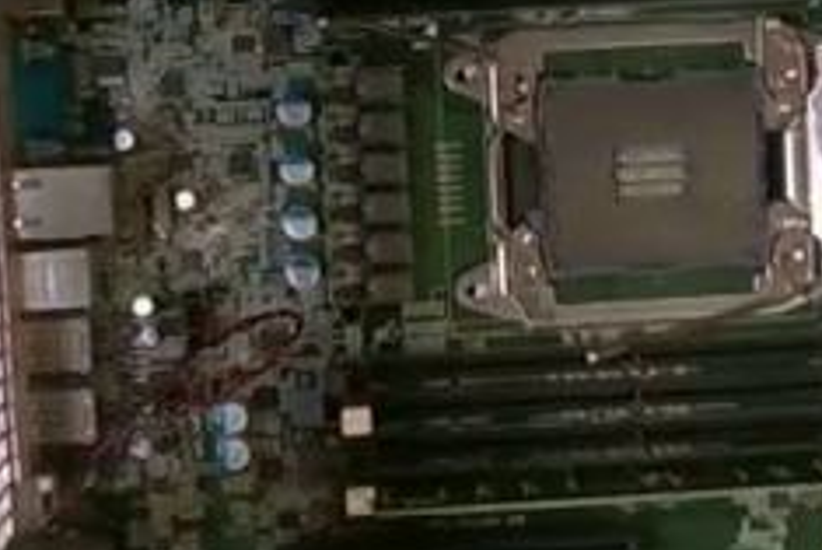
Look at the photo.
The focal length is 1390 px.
Is the processor chip @ (648, 162) more than 0.09 m in width? True or false?
Answer: False
